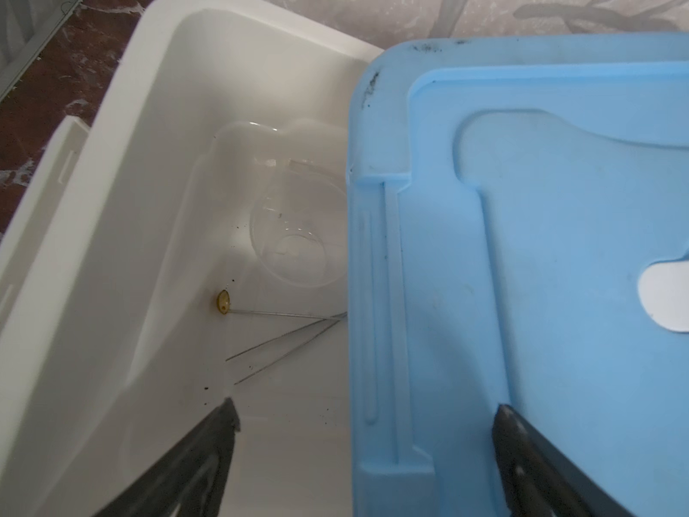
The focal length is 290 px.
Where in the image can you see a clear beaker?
[296,224]

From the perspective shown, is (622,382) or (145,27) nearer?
(622,382)

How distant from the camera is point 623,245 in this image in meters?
0.106

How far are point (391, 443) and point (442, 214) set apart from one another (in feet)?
0.250

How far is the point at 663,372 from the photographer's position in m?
0.095

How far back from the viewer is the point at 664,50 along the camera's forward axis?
11.9 centimetres

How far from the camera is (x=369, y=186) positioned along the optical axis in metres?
0.112

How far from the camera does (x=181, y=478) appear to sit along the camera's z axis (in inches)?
2.85

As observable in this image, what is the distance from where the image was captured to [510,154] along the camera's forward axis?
0.116 meters

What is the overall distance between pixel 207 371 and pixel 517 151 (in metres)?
0.265

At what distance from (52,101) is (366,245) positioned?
34.0 cm

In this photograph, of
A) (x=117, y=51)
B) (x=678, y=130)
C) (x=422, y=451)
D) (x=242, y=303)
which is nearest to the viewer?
(x=422, y=451)

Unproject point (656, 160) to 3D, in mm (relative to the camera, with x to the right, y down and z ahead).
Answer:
(131, -39, 113)

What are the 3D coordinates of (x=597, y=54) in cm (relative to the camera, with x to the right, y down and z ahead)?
(11.1, -8.4, 12.0)

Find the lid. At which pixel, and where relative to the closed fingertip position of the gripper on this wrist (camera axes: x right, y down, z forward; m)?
(576,224), offset (0.086, -0.063, 0.014)

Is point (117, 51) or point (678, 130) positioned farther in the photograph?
point (117, 51)

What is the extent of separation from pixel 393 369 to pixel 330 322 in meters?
0.195

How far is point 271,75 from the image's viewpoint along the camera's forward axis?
0.560 feet

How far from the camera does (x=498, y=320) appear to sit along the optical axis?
101 mm
